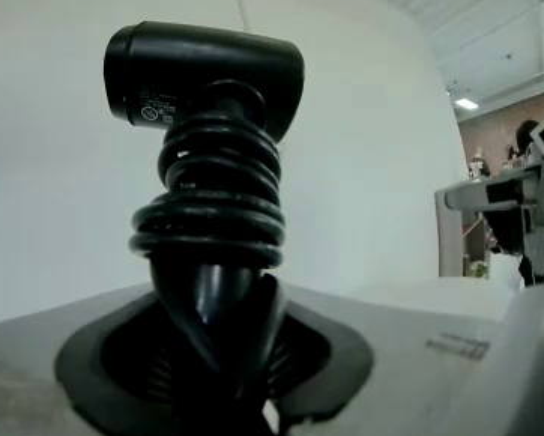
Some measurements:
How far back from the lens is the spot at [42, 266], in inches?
Approximately 15.3 in

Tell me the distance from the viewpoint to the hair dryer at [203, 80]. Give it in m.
Approximately 0.098 m

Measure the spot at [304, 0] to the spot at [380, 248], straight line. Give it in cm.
Approximately 120.5 cm

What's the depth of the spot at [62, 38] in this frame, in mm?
Approximately 329 mm

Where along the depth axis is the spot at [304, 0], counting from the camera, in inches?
Approximately 32.3 in

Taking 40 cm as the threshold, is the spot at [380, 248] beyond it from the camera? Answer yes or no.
Yes

